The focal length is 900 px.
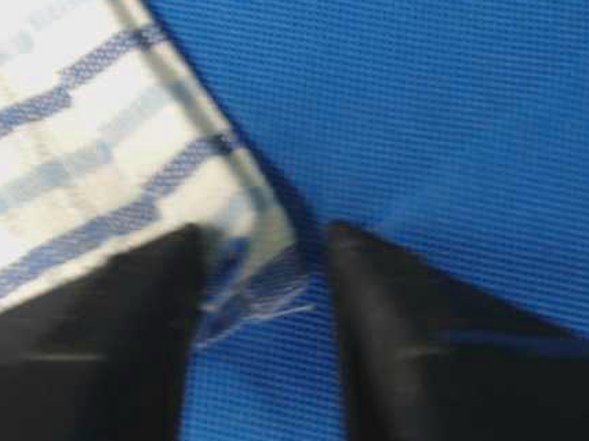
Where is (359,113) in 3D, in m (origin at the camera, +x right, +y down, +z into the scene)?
(0.013, -0.021, 0.177)

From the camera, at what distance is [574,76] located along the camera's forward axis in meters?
0.176

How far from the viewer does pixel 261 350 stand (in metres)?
0.172

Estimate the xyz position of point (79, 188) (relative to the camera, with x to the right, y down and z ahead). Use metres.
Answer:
(-0.043, -0.006, 0.177)

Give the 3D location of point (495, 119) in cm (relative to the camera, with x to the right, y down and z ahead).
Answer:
(3.9, -2.0, 17.6)

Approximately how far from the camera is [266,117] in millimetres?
178

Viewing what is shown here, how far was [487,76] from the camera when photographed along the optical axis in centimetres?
17.7

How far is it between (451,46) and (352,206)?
0.124ft

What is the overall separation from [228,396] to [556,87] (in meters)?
0.087

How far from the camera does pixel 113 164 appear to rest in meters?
0.177

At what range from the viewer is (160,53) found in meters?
0.181

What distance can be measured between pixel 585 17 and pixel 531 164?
0.104ft

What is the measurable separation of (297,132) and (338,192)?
1.5cm

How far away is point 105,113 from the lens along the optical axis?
0.586ft

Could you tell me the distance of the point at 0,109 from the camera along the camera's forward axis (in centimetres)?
18.0

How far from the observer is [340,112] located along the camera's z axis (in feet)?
0.583

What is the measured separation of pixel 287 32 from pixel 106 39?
1.44 inches
